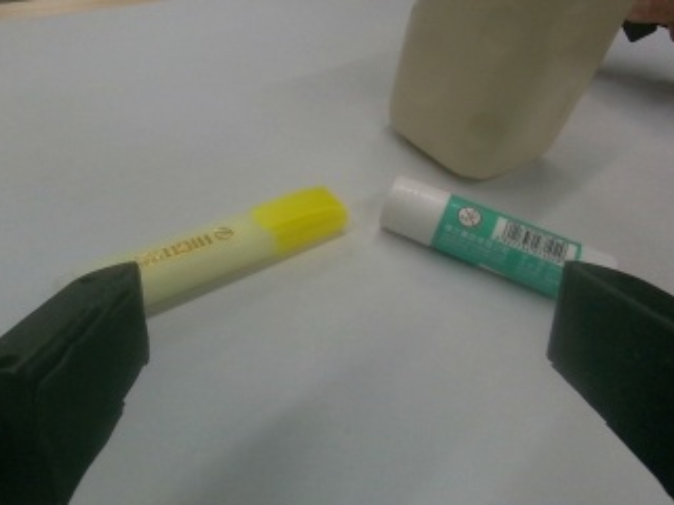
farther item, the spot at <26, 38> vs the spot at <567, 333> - the spot at <26, 38>
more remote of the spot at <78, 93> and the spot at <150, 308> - the spot at <78, 93>
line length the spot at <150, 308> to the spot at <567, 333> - 0.142m
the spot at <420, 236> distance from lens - 0.208m
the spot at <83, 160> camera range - 0.224m
